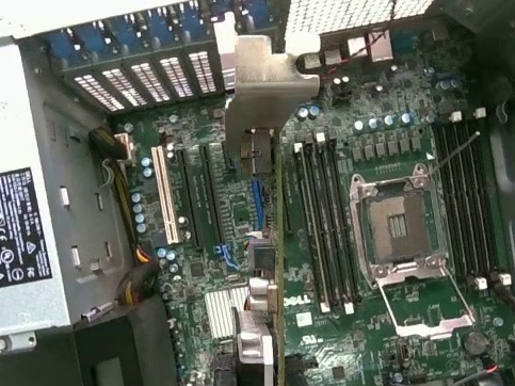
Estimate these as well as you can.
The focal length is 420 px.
(1) From this photo, how wide is the CPU socket at pixel [395, 212], in cm? Tell me briefly.
Solution: Around 8 centimeters across.
